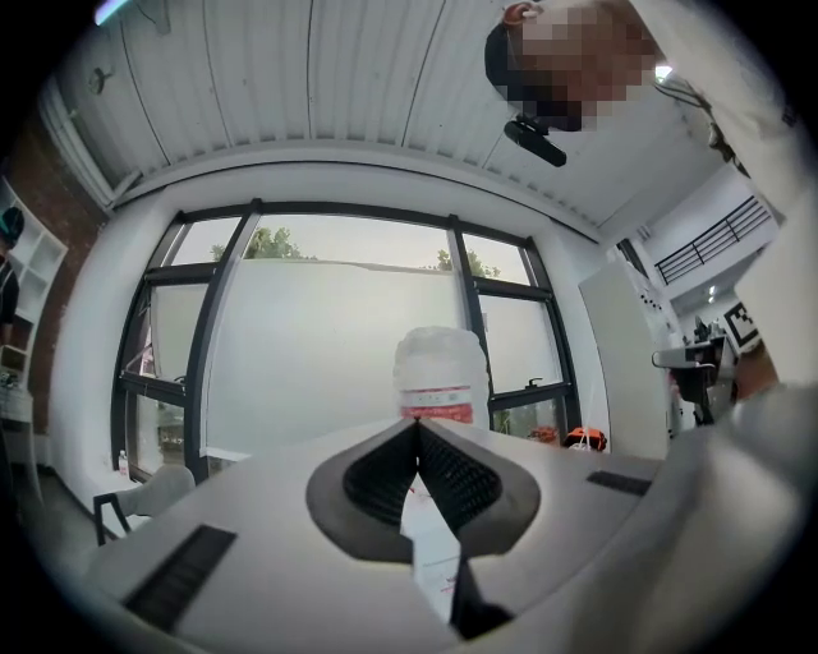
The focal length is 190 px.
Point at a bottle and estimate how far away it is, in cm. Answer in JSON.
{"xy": [440, 372], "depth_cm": 46.2}
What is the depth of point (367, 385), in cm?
101.7
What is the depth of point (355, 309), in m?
1.137
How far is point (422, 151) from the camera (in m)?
1.189
